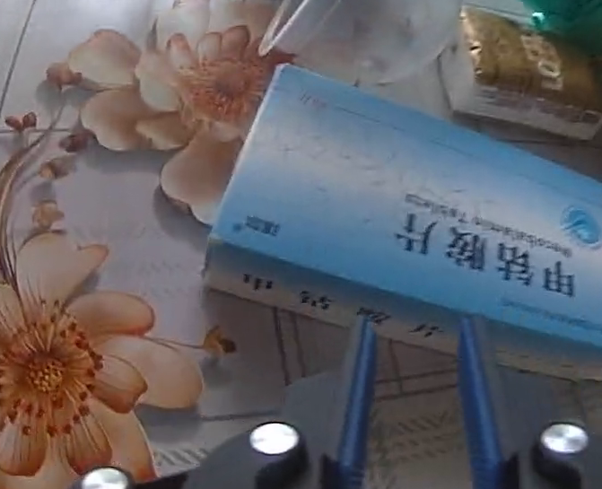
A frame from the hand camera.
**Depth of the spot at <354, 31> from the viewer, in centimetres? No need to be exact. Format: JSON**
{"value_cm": 19}

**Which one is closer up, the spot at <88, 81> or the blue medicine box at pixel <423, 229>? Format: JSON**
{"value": "blue medicine box at pixel <423, 229>"}

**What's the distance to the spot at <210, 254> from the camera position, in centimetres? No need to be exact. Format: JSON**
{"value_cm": 15}

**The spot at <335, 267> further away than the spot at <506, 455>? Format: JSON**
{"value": true}

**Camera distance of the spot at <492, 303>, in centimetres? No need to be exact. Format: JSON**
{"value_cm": 15}

